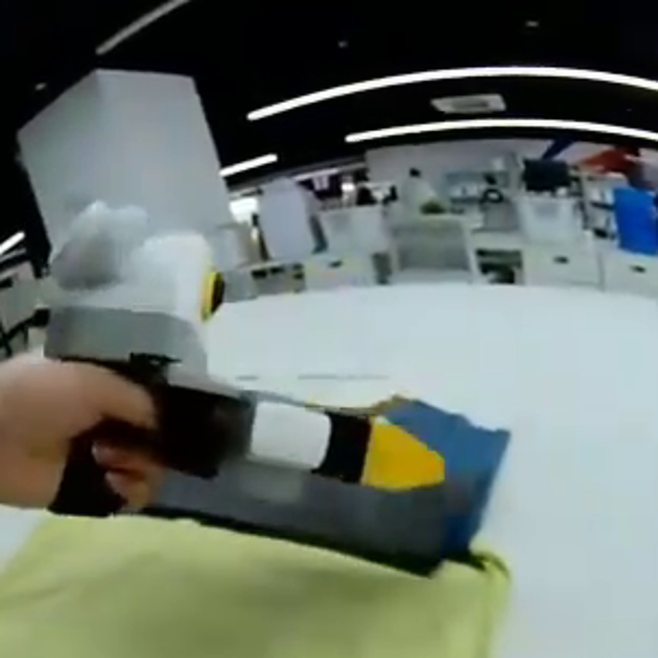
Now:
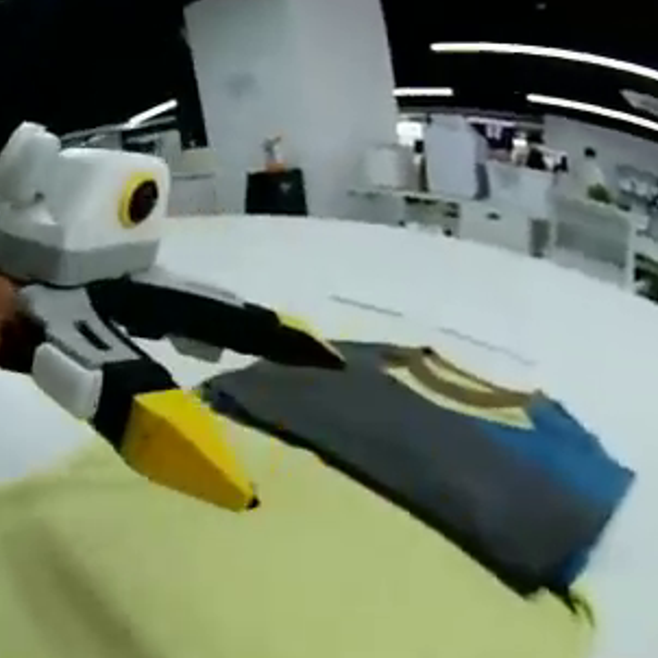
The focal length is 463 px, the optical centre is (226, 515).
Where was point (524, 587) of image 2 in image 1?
[422, 566]
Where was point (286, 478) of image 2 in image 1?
[172, 548]
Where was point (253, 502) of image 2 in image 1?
moved
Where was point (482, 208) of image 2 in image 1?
[324, 259]
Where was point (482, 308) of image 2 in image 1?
[332, 346]
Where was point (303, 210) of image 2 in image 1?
hidden
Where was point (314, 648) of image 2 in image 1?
out of view
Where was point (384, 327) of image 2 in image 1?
hidden
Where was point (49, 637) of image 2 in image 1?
out of view
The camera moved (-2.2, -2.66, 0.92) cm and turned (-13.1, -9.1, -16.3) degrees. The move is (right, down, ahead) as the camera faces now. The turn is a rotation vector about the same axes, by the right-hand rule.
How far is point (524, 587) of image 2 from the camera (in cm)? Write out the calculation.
In image 1: (422, 566)
Lens distortion: too large to triangulate
Depth: about 20.4 cm
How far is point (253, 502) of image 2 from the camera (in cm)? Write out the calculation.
In image 1: it moved, so can't triangulate
Depth: about 15.0 cm
